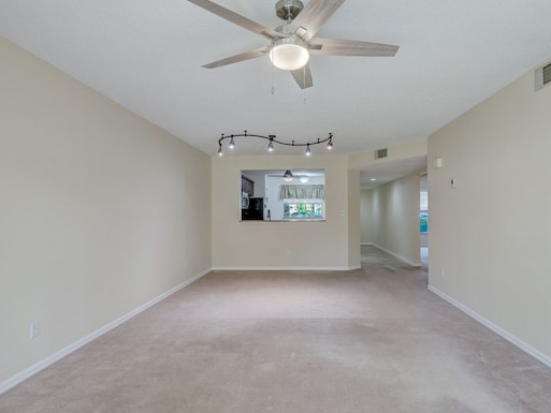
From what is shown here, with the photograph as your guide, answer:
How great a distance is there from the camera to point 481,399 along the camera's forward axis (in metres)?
1.88

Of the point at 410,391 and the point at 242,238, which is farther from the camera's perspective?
the point at 242,238

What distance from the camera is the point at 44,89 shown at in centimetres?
261

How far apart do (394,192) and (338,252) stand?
3.03 metres

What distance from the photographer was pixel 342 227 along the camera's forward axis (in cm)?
638

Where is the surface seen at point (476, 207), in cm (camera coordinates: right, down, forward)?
(227, 1, 329)

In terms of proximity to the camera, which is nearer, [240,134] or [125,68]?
[125,68]

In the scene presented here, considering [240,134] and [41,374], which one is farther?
[240,134]

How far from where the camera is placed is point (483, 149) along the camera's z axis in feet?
10.3

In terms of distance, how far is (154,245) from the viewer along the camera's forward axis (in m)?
4.22

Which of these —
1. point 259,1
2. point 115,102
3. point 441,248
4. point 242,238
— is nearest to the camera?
point 259,1

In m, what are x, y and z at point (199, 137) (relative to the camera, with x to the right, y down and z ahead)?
(-1.19, -1.09, 4.96)

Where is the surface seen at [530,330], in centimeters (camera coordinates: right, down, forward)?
(218, 107, 246)

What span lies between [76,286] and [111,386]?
1.08 metres

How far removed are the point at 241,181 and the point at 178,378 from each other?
4.86 meters

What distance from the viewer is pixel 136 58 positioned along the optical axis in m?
2.49

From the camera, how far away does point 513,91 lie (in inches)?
106

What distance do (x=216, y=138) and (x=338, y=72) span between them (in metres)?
2.80

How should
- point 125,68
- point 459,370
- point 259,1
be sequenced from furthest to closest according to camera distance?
point 125,68 > point 459,370 > point 259,1

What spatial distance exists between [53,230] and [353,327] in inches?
115

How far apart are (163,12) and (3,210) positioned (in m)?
1.75

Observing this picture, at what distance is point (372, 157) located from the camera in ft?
19.0

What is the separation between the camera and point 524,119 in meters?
2.55
